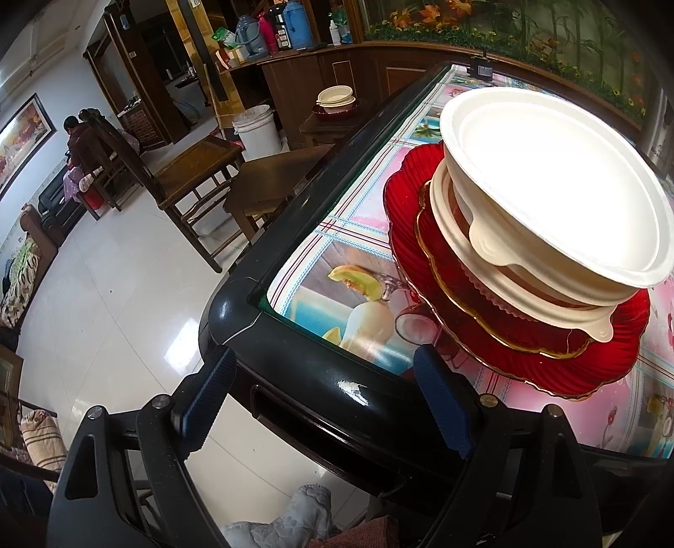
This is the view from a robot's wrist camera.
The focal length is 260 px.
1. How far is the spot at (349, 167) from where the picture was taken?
236 mm
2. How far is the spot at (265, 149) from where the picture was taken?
1692 mm
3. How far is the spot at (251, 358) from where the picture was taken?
148 mm
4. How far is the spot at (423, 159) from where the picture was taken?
164 mm
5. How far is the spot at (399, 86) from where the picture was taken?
1100 mm
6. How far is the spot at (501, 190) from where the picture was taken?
72 mm
